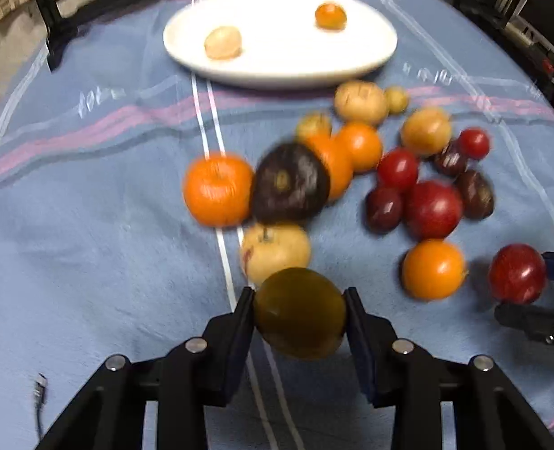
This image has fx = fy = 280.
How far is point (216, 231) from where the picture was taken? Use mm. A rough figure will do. 175 mm
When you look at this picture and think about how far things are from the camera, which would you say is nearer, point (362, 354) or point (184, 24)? Point (362, 354)
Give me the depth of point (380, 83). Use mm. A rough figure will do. 237 mm
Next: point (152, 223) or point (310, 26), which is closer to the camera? Point (152, 223)
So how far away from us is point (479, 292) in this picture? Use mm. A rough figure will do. 155 mm
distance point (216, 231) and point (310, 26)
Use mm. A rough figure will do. 279 mm
